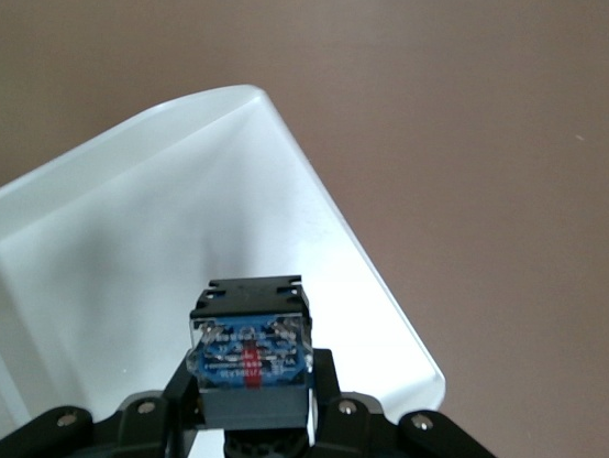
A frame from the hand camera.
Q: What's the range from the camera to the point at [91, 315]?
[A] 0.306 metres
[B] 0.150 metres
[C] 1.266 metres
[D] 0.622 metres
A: [A]
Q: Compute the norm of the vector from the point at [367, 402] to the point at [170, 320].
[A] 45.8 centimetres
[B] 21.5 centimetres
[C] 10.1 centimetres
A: [B]
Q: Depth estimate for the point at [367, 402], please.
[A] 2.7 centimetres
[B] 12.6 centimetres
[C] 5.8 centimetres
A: [B]
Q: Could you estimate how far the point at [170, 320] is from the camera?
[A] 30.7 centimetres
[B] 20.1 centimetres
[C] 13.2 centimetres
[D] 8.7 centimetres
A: [A]
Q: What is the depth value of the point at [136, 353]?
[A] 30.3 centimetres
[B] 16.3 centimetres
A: [A]
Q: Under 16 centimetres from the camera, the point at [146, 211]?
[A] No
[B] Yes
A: [A]
